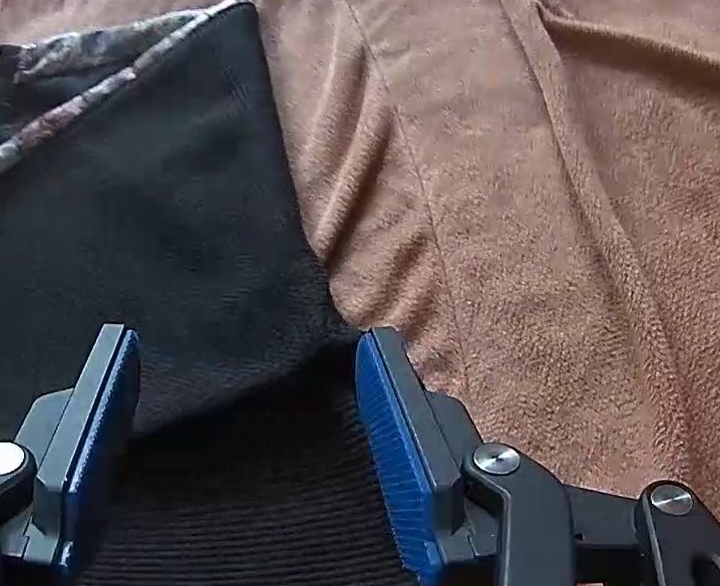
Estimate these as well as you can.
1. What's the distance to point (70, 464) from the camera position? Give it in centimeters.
7.7 cm
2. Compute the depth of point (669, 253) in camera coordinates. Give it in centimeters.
19.0 cm
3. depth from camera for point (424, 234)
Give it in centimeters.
21.9 cm
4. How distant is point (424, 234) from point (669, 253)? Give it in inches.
3.4 in
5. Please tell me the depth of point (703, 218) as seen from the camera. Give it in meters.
0.192 m
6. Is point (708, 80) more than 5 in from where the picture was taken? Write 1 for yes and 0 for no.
1
